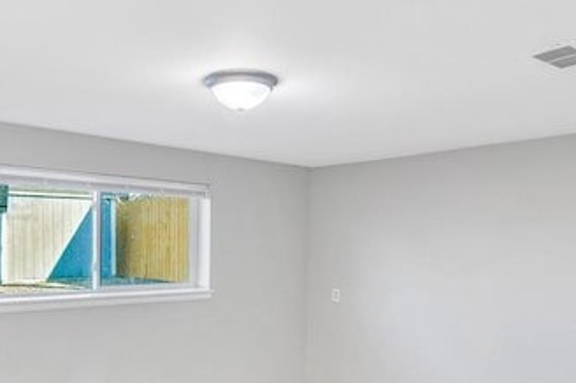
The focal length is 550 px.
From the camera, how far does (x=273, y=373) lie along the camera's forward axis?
16.4ft

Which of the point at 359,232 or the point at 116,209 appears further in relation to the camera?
the point at 359,232

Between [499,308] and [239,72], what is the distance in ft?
9.18

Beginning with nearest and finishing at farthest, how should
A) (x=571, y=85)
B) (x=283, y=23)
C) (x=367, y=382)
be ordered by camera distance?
(x=283, y=23), (x=571, y=85), (x=367, y=382)

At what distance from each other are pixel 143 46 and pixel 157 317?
2500 mm

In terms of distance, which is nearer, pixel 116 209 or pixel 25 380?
pixel 25 380

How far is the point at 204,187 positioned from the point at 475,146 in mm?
2049

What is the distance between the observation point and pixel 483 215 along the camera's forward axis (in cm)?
439

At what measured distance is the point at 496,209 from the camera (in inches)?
171

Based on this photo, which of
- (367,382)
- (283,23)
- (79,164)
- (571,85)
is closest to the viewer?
(283,23)

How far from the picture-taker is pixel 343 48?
2.29m

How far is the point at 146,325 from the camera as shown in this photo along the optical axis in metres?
4.02

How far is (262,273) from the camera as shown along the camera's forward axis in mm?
4967

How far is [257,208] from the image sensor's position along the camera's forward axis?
16.2 feet

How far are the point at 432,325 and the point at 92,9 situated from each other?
12.0 ft

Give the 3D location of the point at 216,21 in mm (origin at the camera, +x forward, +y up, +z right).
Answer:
(1956, 571, -254)

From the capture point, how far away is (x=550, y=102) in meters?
3.18

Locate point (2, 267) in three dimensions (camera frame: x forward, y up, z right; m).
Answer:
(3.41, -0.50, -1.90)

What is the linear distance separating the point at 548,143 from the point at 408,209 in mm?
1106

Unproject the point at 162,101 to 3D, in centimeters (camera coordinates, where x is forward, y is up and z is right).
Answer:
(295, 48, -68)

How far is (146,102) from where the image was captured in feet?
9.77

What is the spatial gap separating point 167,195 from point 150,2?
8.68 ft

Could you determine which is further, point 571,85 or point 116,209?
point 116,209
